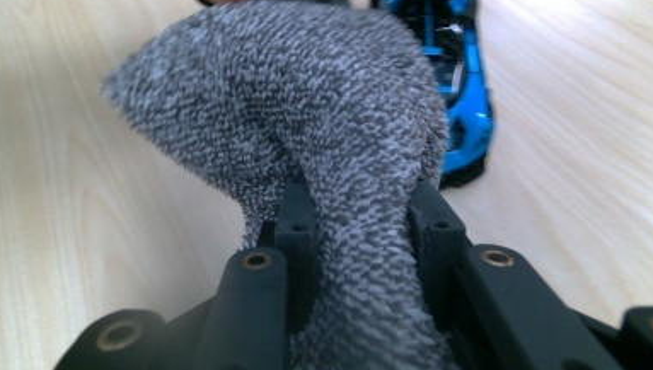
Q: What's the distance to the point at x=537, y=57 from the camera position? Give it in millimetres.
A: 233
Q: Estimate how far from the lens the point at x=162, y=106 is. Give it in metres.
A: 0.089
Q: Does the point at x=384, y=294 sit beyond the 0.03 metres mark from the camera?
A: Yes.
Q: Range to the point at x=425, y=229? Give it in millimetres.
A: 75
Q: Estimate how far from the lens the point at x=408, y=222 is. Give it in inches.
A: 3.2
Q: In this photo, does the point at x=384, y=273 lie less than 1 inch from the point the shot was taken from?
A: No.
